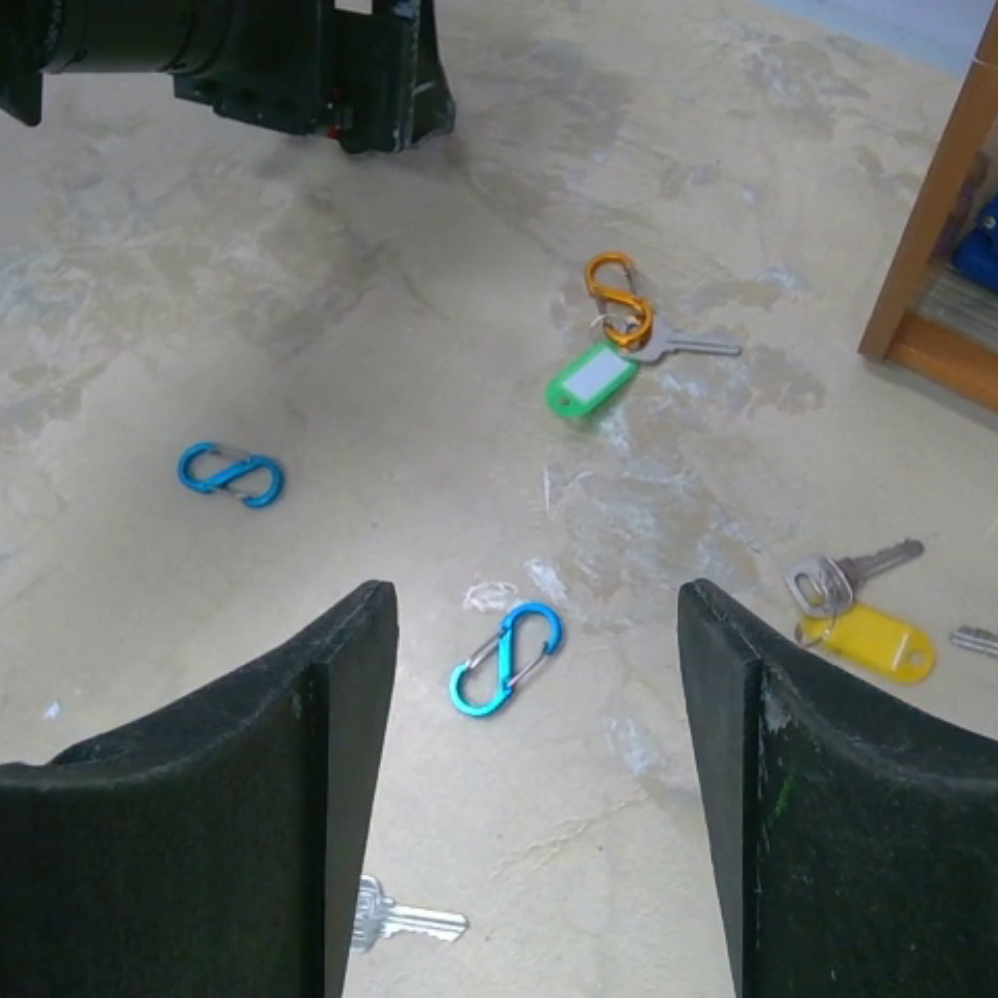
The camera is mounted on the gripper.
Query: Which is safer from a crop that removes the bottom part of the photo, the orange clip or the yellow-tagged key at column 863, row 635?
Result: the orange clip
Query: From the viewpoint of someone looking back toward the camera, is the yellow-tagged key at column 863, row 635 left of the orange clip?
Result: yes
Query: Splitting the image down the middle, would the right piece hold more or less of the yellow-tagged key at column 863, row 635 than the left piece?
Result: more
